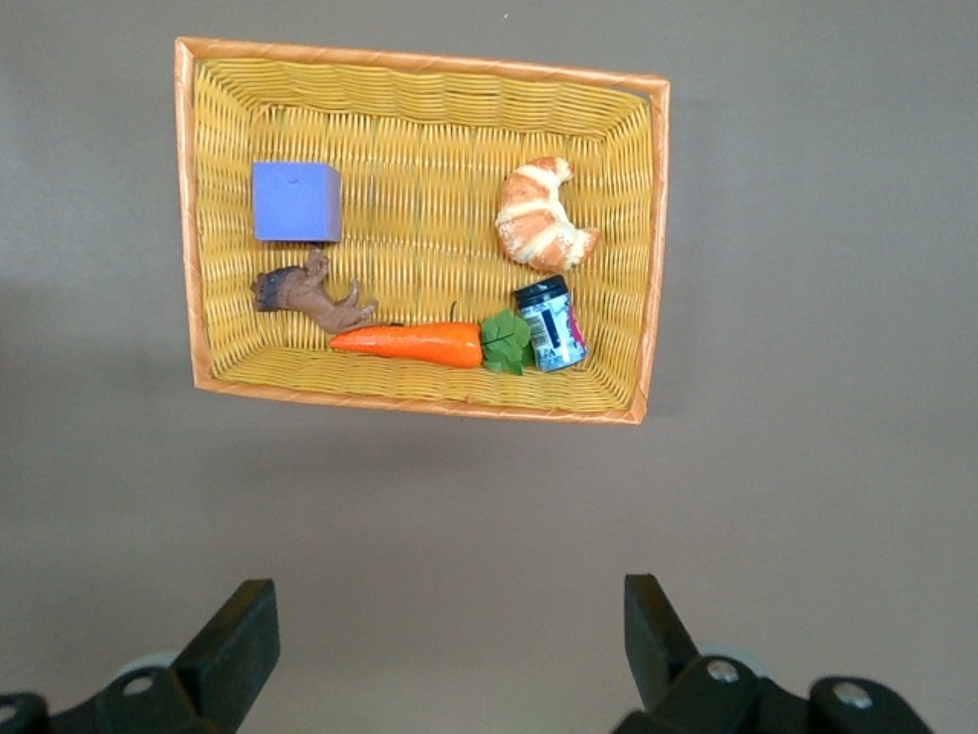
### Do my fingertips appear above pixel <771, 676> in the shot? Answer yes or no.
Yes.

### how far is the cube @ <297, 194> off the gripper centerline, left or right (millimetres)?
It comes to 146 millimetres to the left.

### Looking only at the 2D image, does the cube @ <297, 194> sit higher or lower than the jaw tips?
In the 2D image, the cube @ <297, 194> appears higher than the jaw tips.

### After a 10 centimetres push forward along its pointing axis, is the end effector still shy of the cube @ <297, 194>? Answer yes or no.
yes

